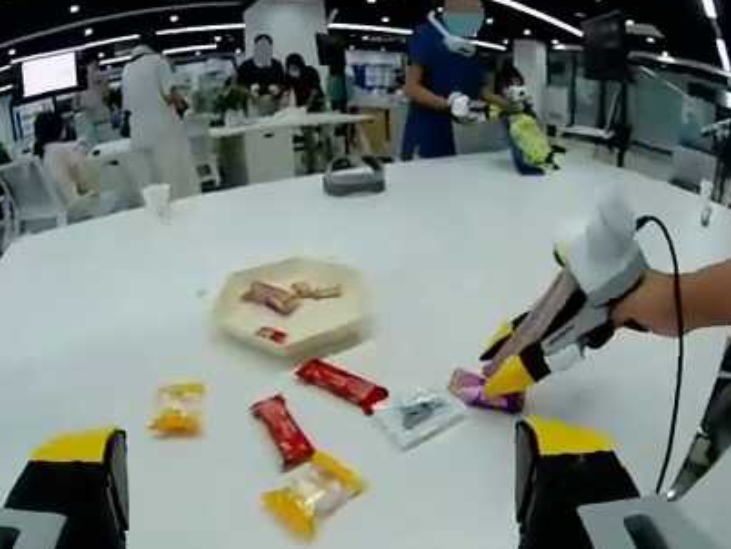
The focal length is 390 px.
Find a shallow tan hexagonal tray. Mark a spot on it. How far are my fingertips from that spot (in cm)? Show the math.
Where the fingertips would meet: at (306, 399), depth ≈ 12.4 cm
Shallow tan hexagonal tray: at (228, 313), depth ≈ 50.1 cm
Forward = object depth - fingertip depth = 50.1 - 12.4 = 37.7 cm
Right of the fingertips ≈ -11.2 cm
Down from the fingertips ≈ 3.4 cm
Distance = √(forward² + right² + down²) = √(37.7² + (-11.2)² + 3.4²) = 39.5 cm
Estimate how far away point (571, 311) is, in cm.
26.6
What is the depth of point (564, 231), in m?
0.73
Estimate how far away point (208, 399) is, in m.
0.37
